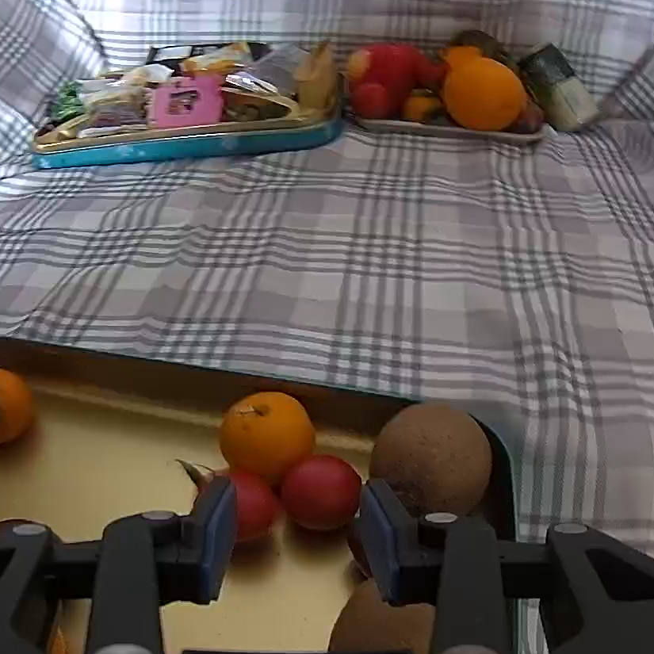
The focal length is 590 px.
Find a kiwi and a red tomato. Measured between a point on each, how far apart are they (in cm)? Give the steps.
Kiwi: at (433, 454), depth ≈ 23.8 cm
Red tomato: at (323, 486), depth ≈ 24.8 cm
Gap across the image ≈ 4.8 cm
Depth gap = 24.8 - 23.8 = 1.0 cm
Straight-line distance = sqrt(gap across the image^2 + depth gap^2) = sqrt(4.8^2 + 1.0^2) = 4.9 cm
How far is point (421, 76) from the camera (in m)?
0.492
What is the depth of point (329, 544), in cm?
25.3
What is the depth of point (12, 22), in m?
0.533
